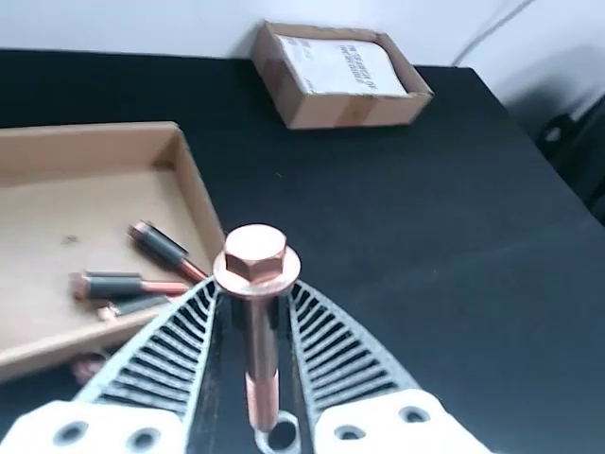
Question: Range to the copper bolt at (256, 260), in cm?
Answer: 11.3cm or so.

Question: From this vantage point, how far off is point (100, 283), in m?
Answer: Roughly 0.318m from the viewpoint.

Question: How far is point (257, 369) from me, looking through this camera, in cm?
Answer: About 13.8cm from the camera.

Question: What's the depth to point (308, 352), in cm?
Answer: Maybe 10.0cm.

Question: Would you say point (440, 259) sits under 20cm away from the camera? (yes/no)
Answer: No.

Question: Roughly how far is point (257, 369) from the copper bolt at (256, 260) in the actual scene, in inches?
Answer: My estimate is 1.8in.

